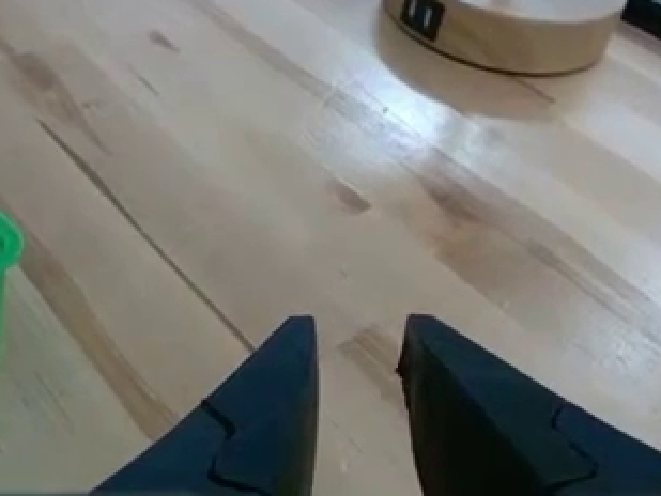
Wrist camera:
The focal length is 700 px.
### is the spot at column 152, row 264 nearer to camera compared to the spot at column 610, row 257
Write 1 for yes and 0 for no.
1

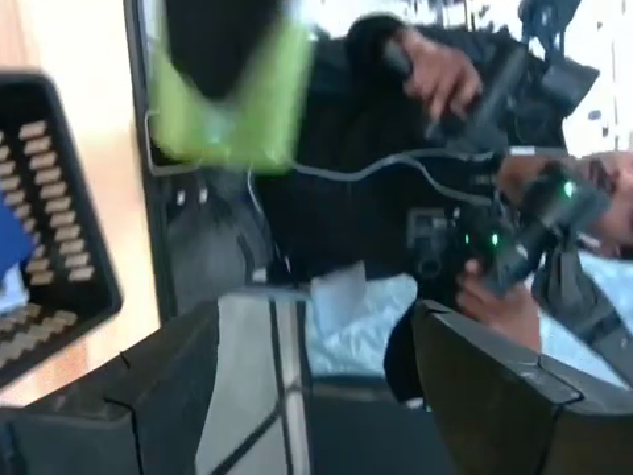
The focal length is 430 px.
### is the spot at column 437, row 368 nearer to camera compared to the spot at column 33, row 95
Write 1 for yes and 0 for no.
1

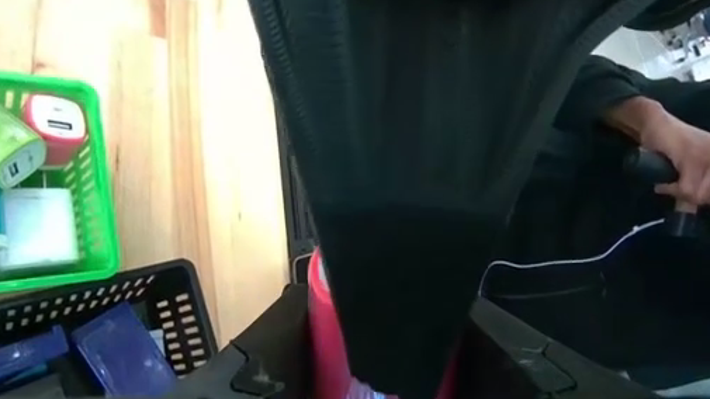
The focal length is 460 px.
### is the spot at column 97, row 184 nearer to camera compared to the spot at column 347, row 264
Write 1 for yes and 0 for no.
0

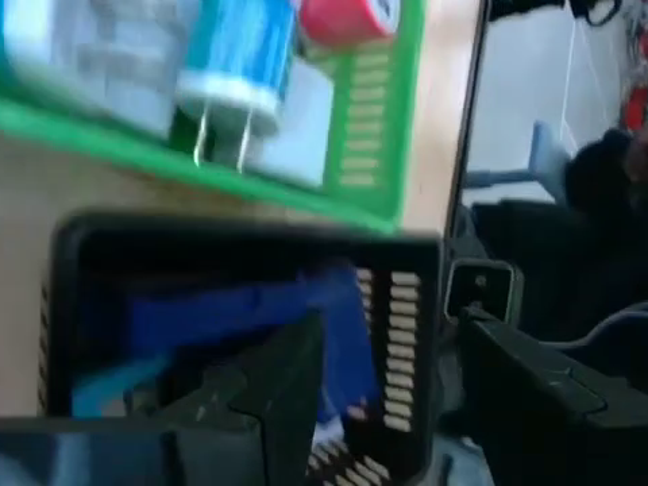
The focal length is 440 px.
### is the spot at column 282, row 381 nearer to camera compared to the spot at column 473, row 108
Write 1 for yes and 0 for no.
1

